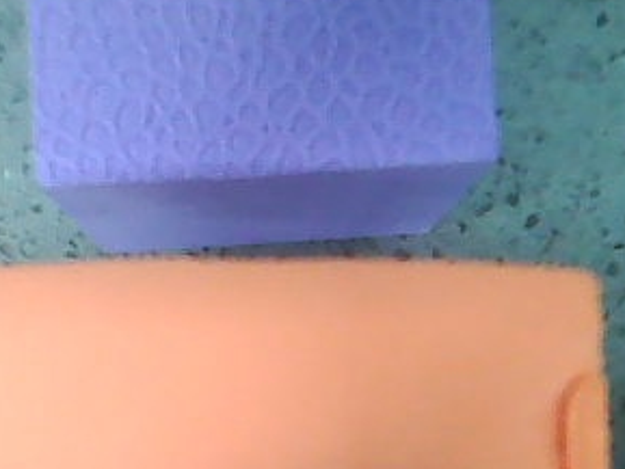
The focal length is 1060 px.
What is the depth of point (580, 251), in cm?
19.5
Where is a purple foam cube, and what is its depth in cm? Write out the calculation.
Pixel: (264, 70)
Opposite edges: (33, 77), (489, 53)
Apparent span = sqrt((489 - 33)^2 + (77 - 53)^2) = 457 px
Physical span ≈ 5.9 cm
Distance from the camera = focal length * physical span / apparent span = 1060 * 5.9 / 457 = 13.7 cm
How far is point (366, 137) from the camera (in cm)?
13.7
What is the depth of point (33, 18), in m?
0.141
